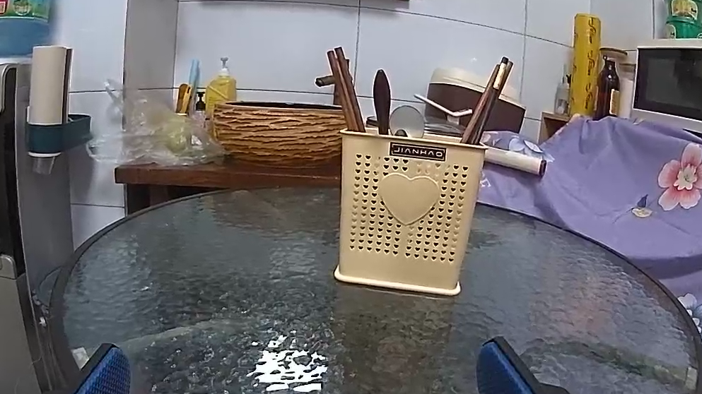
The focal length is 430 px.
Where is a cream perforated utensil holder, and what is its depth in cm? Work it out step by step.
Position in the image: (409, 195)
Endpoints: (341, 206), (471, 219)
Apparent span = sqrt((471 - 341)**2 + (219 - 206)**2) = 131 px
True span ~ 13.0 cm
Distance = focal length * true span / apparent span = 430 * 13.0 / 131 = 42.7 cm
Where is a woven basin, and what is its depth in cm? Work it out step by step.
Position in the image: (256, 131)
Endpoints: (276, 166), (279, 103)
Apparent span = sqrt((279 - 276)**2 + (166 - 103)**2) = 63 px
True span ~ 15.0 cm
Distance = focal length * true span / apparent span = 430 * 15.0 / 63 = 102.4 cm
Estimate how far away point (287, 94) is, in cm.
136.7
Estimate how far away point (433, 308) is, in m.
0.404
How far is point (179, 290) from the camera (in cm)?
41.1
